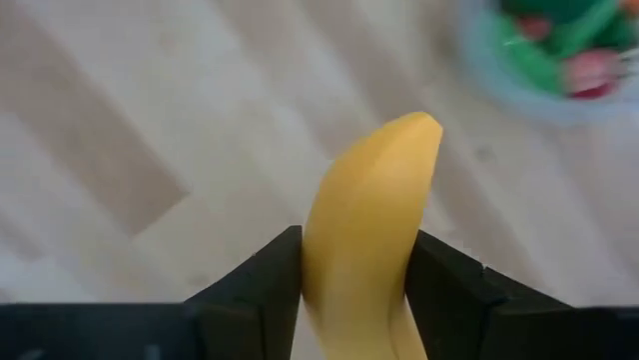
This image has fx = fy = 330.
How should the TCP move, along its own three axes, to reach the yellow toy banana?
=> 0.0cm right, 1.6cm up and 2.2cm back.
